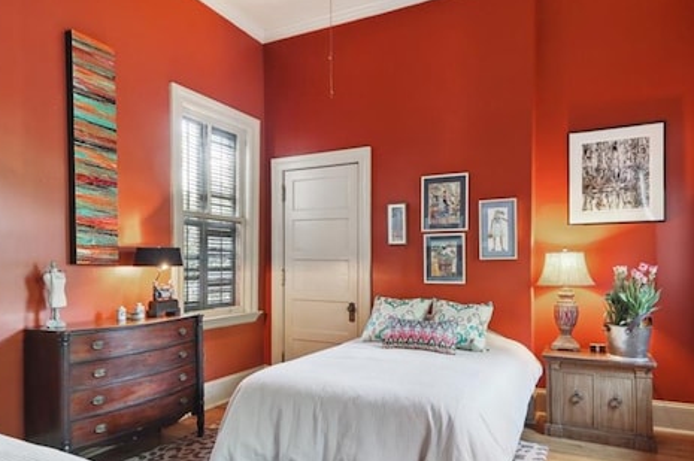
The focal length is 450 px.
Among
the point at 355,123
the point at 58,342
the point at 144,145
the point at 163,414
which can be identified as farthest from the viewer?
the point at 355,123

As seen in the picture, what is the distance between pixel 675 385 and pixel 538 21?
10.1ft

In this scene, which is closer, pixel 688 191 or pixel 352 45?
pixel 688 191

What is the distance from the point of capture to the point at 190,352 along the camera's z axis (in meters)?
3.22

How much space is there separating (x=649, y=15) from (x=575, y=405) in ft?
9.76

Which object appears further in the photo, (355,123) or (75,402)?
(355,123)

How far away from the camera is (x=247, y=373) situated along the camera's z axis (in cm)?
431

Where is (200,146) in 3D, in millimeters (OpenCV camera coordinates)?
(-1278, -720, 4051)

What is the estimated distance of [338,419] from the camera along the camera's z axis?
7.11ft

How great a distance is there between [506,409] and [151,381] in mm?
2190

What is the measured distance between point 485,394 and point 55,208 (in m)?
2.77

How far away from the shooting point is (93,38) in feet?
10.4

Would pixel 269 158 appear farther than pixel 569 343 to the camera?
Yes

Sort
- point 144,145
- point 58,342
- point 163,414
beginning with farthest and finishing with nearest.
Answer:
point 144,145 → point 163,414 → point 58,342

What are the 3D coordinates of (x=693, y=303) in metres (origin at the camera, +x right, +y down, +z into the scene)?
(2.55, 0.54, 3.21)

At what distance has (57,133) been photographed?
2.90 metres

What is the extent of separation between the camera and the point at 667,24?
3.41m

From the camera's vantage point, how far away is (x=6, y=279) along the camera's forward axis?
260 centimetres

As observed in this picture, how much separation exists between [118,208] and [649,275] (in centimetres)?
383

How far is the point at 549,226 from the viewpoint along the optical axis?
3698 millimetres

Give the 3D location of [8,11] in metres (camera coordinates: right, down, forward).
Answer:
(-1.92, -1.23, 2.71)

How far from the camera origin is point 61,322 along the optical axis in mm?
2714

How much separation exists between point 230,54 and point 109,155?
173 cm
